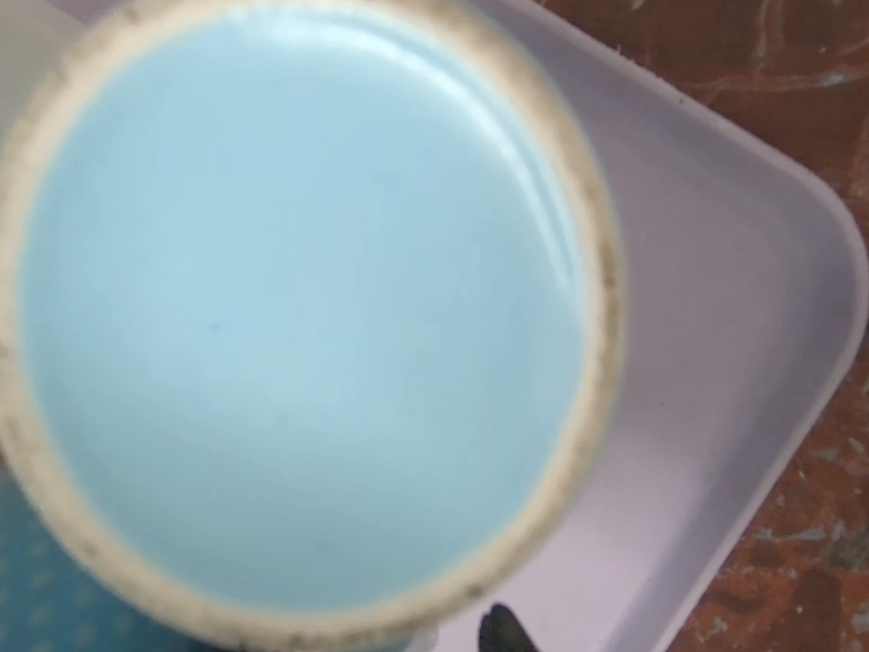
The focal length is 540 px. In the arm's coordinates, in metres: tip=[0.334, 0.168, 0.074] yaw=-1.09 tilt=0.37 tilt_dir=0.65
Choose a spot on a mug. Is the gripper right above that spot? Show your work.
Mug: at (298, 119)
Going straight down, the gripper lands at: (379, 483)
Error right in the picture ≈ -0.002 m
Error up in the picture ≈ 0.071 m
Picture right, in the arm's axes = (cos(yaw), sin(yaw)) = (cos(-1.09), sin(-1.09)) = (0.462, -0.887)
Picture up, in the arm's axes = (-sin(yaw), cos(yaw)) = (0.887, 0.462)
Move = error right × picture right + error up × picture up = -0.002 × (0.462, -0.887) + 0.071 × (0.887, 0.462) = (0.062, 0.035) m
Target = tip + move = (0.334, 0.168) + (0.062, 0.035) = (0.396, 0.203) m
Distance to move = √(0.062² + 0.035²) = 0.071 m
Lined up (within 0.02 m)? 0.071 ≥ 0.02, so no
